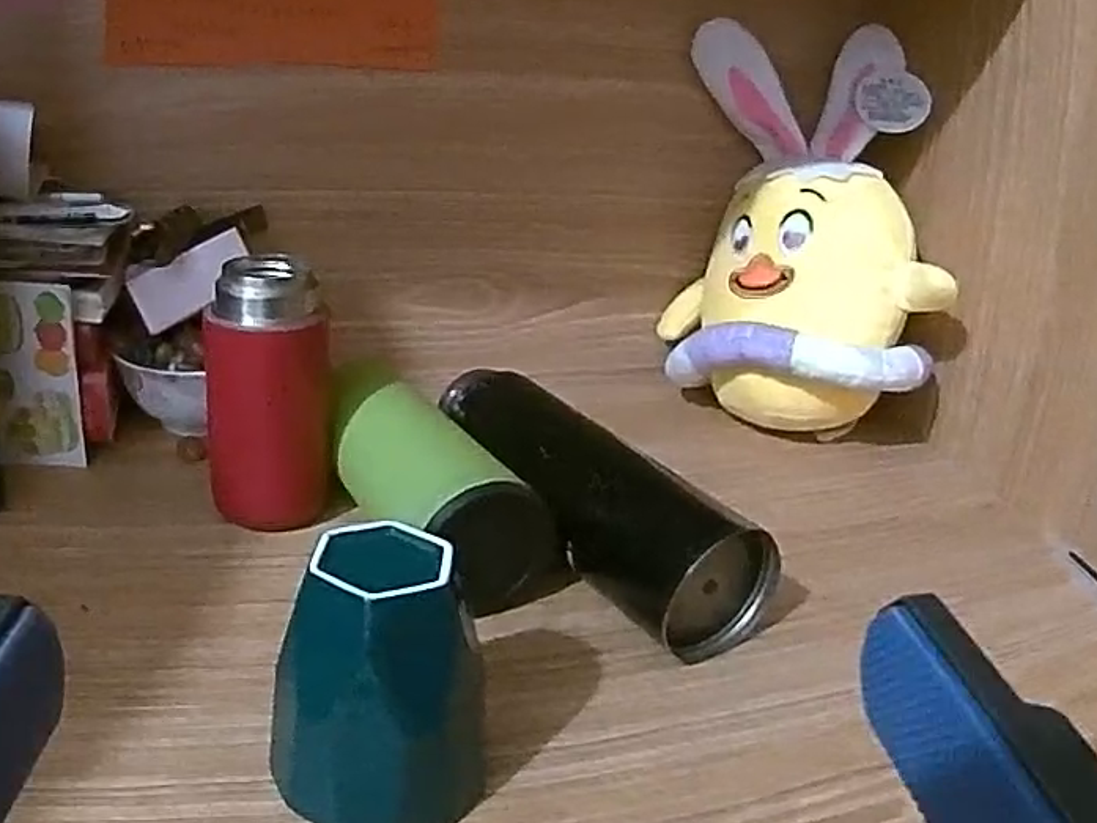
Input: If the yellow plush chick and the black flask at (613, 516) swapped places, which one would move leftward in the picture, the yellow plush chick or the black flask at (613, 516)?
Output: the yellow plush chick
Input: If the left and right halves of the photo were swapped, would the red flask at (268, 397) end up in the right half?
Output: yes
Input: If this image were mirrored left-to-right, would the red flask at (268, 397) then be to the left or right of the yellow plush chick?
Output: right
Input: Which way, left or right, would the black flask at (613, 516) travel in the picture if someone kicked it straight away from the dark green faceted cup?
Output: right
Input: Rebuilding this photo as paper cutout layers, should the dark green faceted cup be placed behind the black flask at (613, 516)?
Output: no
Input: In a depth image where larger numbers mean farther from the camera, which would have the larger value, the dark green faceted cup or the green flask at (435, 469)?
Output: the green flask
